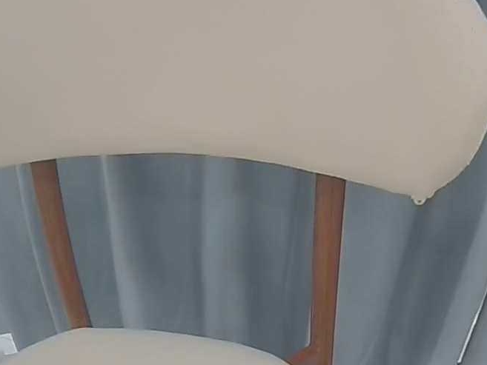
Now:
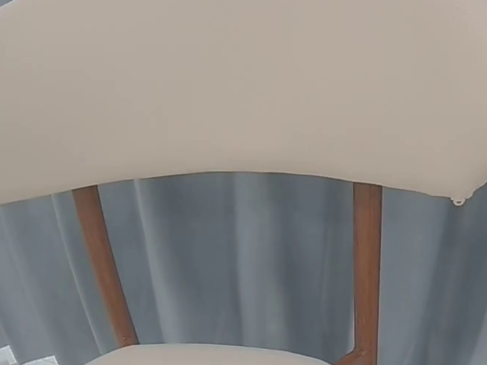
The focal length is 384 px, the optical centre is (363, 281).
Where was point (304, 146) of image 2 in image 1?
[267, 133]
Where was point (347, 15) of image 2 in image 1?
[320, 0]
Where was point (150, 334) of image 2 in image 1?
[107, 316]
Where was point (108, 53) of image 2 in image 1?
[74, 24]
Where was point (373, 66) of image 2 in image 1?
[342, 54]
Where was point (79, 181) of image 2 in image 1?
[39, 153]
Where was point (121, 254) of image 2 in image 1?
[83, 232]
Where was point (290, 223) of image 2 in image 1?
[256, 211]
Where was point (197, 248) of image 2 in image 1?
[160, 231]
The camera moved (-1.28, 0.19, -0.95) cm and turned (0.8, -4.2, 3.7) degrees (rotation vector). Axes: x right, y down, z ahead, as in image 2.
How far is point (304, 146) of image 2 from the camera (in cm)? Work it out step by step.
In image 1: (267, 133)
Lens distortion: too large to triangulate
Estimated depth ≈ 29.5 cm
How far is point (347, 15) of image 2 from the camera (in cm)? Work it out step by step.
In image 1: (320, 0)
Lens distortion: too large to triangulate
Estimated depth ≈ 22.9 cm
